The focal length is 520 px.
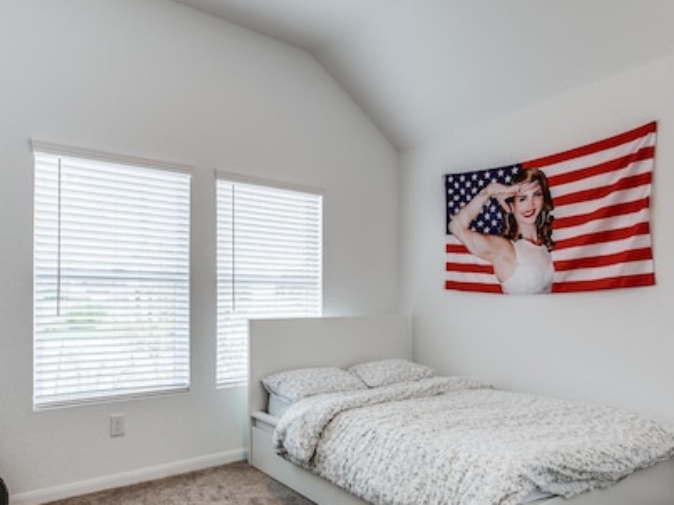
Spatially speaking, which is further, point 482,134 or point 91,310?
point 482,134

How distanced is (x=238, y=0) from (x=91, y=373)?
2.36 m

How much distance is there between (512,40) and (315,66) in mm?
1444

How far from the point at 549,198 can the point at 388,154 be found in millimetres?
1483

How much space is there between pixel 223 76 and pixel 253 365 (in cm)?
188

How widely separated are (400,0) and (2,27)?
2.19 metres

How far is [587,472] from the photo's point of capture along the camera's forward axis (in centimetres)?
193

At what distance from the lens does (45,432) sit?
2.65 meters

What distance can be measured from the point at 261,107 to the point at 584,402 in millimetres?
2765

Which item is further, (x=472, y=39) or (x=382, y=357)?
(x=382, y=357)

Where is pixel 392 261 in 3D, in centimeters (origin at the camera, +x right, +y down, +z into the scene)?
(45, 9, 427)

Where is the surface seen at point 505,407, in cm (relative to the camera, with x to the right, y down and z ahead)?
(90, 83, 272)

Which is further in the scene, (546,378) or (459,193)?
(459,193)

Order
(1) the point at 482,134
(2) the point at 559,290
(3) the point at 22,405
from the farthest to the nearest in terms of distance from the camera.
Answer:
(1) the point at 482,134 > (2) the point at 559,290 > (3) the point at 22,405

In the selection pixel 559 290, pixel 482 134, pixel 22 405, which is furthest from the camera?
pixel 482 134

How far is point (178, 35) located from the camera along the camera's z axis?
3.28 metres

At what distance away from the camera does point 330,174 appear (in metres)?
3.95

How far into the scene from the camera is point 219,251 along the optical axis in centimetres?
335

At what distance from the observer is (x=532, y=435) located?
2169 mm

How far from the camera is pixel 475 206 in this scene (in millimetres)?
3677

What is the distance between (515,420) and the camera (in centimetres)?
244

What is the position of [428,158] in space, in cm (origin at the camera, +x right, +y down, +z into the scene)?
(71, -72, 413)

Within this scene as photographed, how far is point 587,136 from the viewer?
3.13 m
